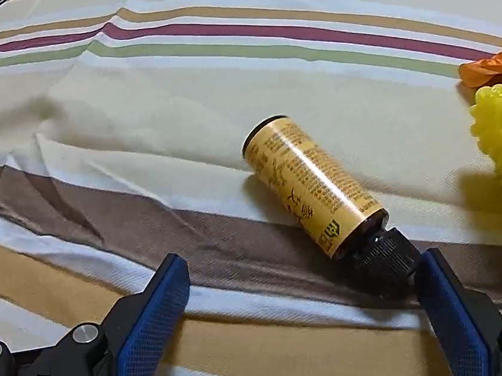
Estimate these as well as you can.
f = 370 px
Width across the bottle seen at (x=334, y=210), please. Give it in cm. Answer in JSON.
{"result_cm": 2.3}

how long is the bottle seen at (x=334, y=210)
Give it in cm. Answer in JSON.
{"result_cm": 7.7}

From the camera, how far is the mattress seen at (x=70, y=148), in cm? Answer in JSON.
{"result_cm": 15.0}

